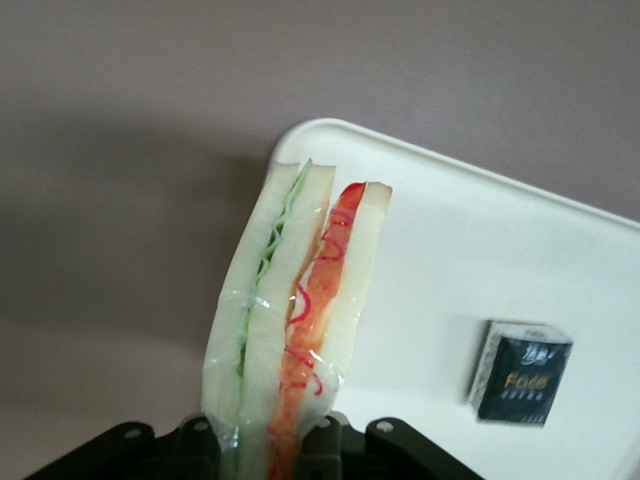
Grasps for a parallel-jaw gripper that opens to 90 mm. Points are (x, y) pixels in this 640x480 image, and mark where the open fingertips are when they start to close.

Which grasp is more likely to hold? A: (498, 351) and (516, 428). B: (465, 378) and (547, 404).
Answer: B

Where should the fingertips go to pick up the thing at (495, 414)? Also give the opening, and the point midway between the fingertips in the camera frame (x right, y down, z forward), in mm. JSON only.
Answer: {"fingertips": [[461, 365], [569, 365]], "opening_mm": 89, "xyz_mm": [151, 94, 300]}

